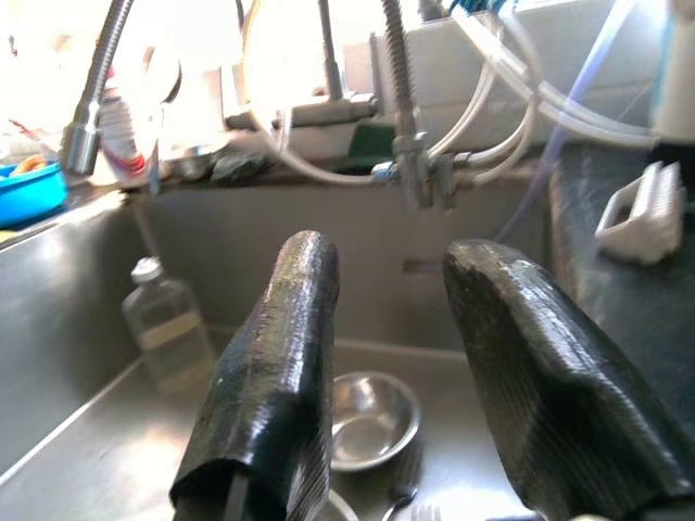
Q1. What's the depth of the spot at pixel (46, 252) in this frame, in cm? Return JSON.
A1. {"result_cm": 49}

Q2. is the spot at pixel (631, 73) nearer to camera compared to the spot at pixel (316, 259)
Return JSON.
A2. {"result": false}

Q3. Check which of the spot at pixel (119, 214) and the spot at pixel (66, 448) is farther from the camera. Return JSON.
A3. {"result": "spot at pixel (119, 214)"}

Q4. Tell me if the spot at pixel (159, 358) is beyond 81 centimetres from the camera. Return JSON.
A4. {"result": false}

Q5. How far is the spot at pixel (285, 73) from me, looking through this camera, in cm? Return JSON.
A5. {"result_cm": 48}

Q6. Now find how far the spot at pixel (119, 214) is from the spot at pixel (46, 252). Answer in cm. Return JSON.
A6. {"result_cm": 10}

Q7. How long would a straight line from the spot at pixel (159, 358) to the spot at pixel (285, 73) be, in cm? Return JSON.
A7. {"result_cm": 36}

